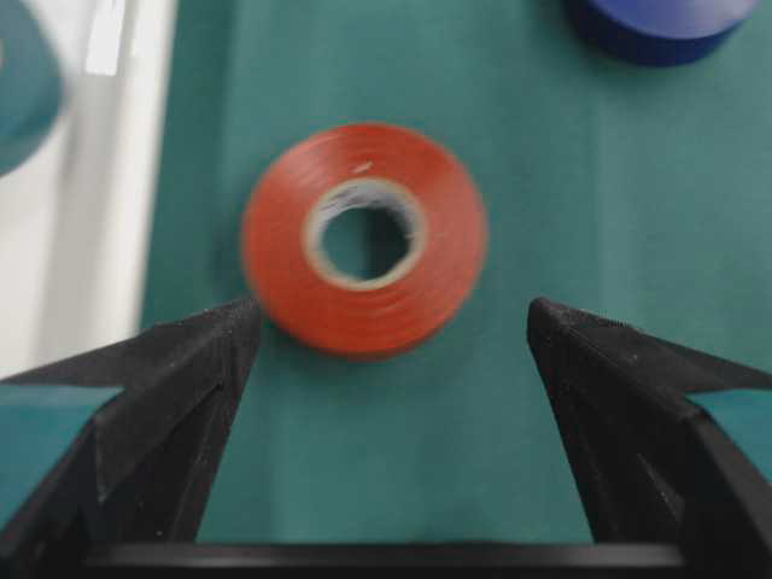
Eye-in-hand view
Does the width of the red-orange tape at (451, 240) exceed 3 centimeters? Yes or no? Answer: yes
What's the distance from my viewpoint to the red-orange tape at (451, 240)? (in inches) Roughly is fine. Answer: 9 inches.
